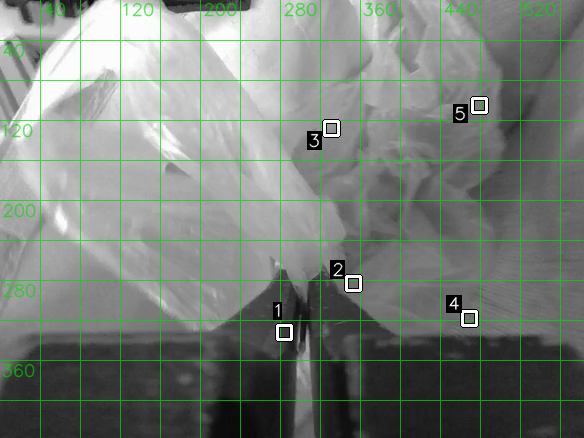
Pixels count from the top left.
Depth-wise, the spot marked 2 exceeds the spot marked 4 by 3.9 centimeters.
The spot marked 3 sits 30.1 centimeters from the camera.
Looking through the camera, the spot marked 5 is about 25.2 centimeters away.
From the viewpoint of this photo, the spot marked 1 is 7.9 centimeters away.
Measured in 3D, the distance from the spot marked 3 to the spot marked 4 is 16.6 centimeters.
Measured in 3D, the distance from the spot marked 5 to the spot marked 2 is 14.5 centimeters.
